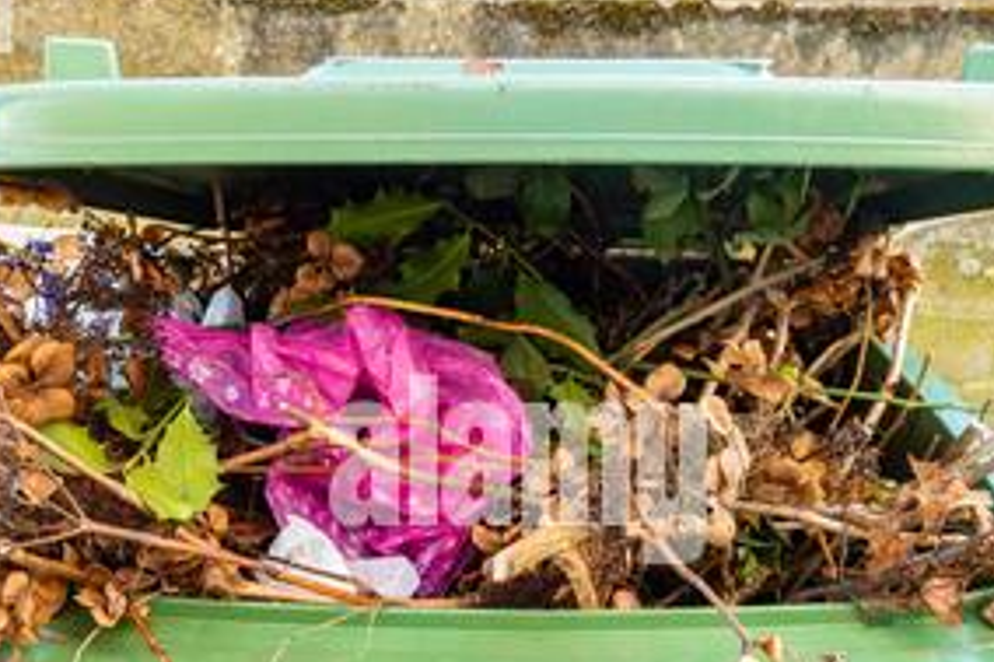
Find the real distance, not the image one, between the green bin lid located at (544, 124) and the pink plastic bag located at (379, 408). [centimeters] 17.3
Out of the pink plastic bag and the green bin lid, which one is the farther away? pink plastic bag
